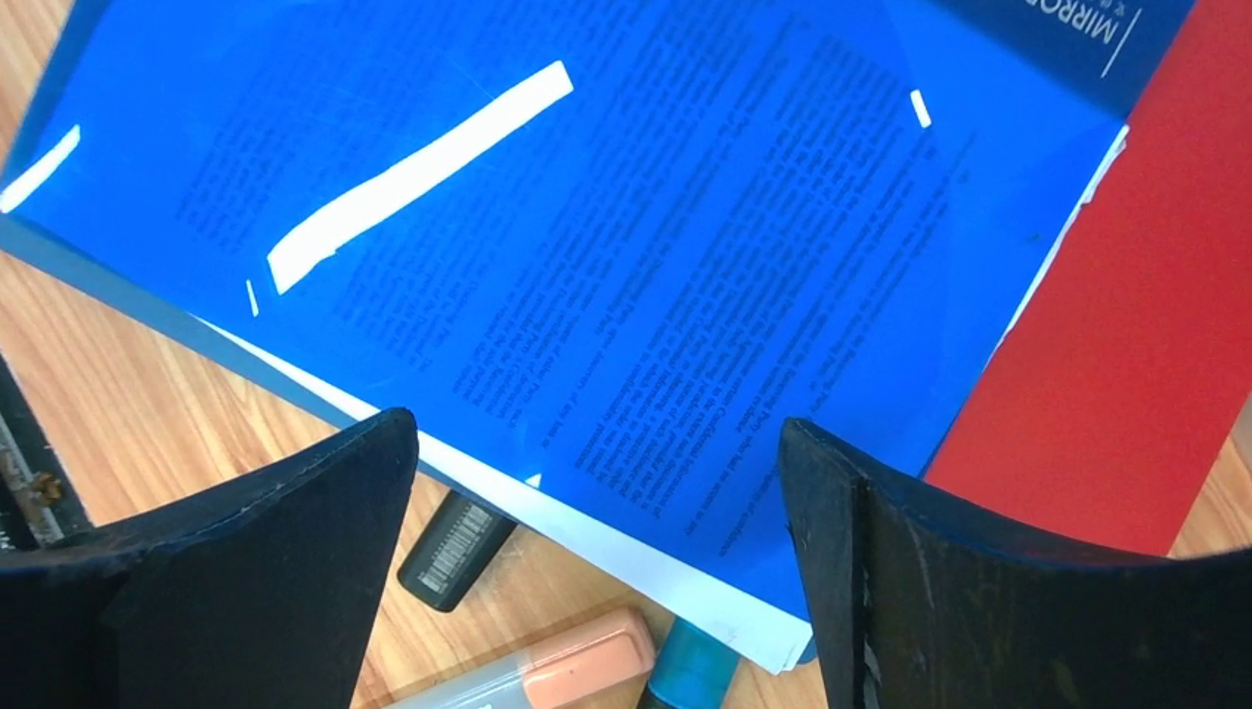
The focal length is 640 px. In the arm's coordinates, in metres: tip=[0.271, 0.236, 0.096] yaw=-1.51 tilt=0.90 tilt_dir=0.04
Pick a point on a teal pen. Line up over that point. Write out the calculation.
Teal pen: at (687, 665)
Where the gripper would land: (599, 410)
Offset right in the picture ≈ 0.030 m
Offset up in the picture ≈ -0.089 m
Picture right, in the arm's axes = (cos(yaw), sin(yaw)) = (cos(-1.51), sin(-1.51)) = (0.061, -0.998)
Picture up, in the arm's axes = (-sin(yaw), cos(yaw)) = (0.998, 0.061)
Move = offset right · picture right + offset up · picture up = 0.030 · (0.061, -0.998) + (-0.089) · (0.998, 0.061) = (-0.087, -0.035) m
New position = tip + move = (0.271, 0.236) + (-0.087, -0.035) = (0.184, 0.201) m
Distance to move = √((-0.087)² + (-0.035)²) = 0.094 m
Lined up already (within 0.02 m)? 0.094 ≥ 0.02, so no
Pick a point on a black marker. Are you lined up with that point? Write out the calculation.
Black marker: at (458, 547)
Where the gripper would land: (599, 410)
Offset right in the picture ≈ -0.048 m
Offset up in the picture ≈ -0.048 m
Picture right, in the arm's axes = (cos(yaw), sin(yaw)) = (cos(-1.51), sin(-1.51)) = (0.061, -0.998)
Picture up, in the arm's axes = (-sin(yaw), cos(yaw)) = (0.998, 0.061)
Move = offset right · picture right + offset up · picture up = -0.048 · (0.061, -0.998) + (-0.048) · (0.998, 0.061) = (-0.051, 0.045) m
New position = tip + move = (0.271, 0.236) + (-0.051, 0.045) = (0.220, 0.281) m
Distance to move = √((-0.051)² + 0.045²) = 0.068 m
Lined up (within 0.02 m)? 0.068 ≥ 0.02, so no
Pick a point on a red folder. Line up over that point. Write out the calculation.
Red folder: at (1137, 340)
Where the gripper would land: (599, 410)
Offset right in the picture ≈ 0.181 m
Offset up in the picture ≈ 0.022 m
Picture right, in the arm's axes = (cos(yaw), sin(yaw)) = (cos(-1.51), sin(-1.51)) = (0.061, -0.998)
Picture up, in the arm's axes = (-sin(yaw), cos(yaw)) = (0.998, 0.061)
Move = offset right · picture right + offset up · picture up = 0.181 · (0.061, -0.998) + 0.022 · (0.998, 0.061) = (0.033, -0.179) m
New position = tip + move = (0.271, 0.236) + (0.033, -0.179) = (0.304, 0.057) m
Distance to move = √(0.033² + (-0.179)²) = 0.182 m
Lined up already (within 0.02 m)? 0.182 ≥ 0.02, so no
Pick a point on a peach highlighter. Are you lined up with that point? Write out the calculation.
Peach highlighter: at (548, 672)
Where the gripper would land: (599, 410)
Offset right in the picture ≈ -0.018 m
Offset up in the picture ≈ -0.092 m
Picture right, in the arm's axes = (cos(yaw), sin(yaw)) = (cos(-1.51), sin(-1.51)) = (0.061, -0.998)
Picture up, in the arm's axes = (-sin(yaw), cos(yaw)) = (0.998, 0.061)
Move = offset right · picture right + offset up · picture up = -0.018 · (0.061, -0.998) + (-0.092) · (0.998, 0.061) = (-0.093, 0.012) m
New position = tip + move = (0.271, 0.236) + (-0.093, 0.012) = (0.178, 0.248) m
Distance to move = √((-0.093)² + 0.012²) = 0.094 m
Lined up (within 0.02 m)? 0.094 ≥ 0.02, so no
